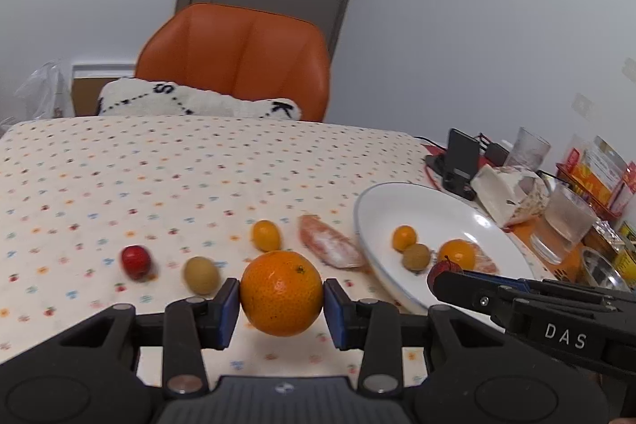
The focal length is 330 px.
1. In the camera's frame, what displacement brings the kumquat near (265, 234) to where the pink pomelo segment near (329, 242) is? Give left/right, up/down and forward/back. Report lengths in inches. Count right and down and forward as positive.
[+2.1, +0.3, +0.3]
2. Quick one: the pink pomelo segment narrower than 0.51 inches? True or false?
false
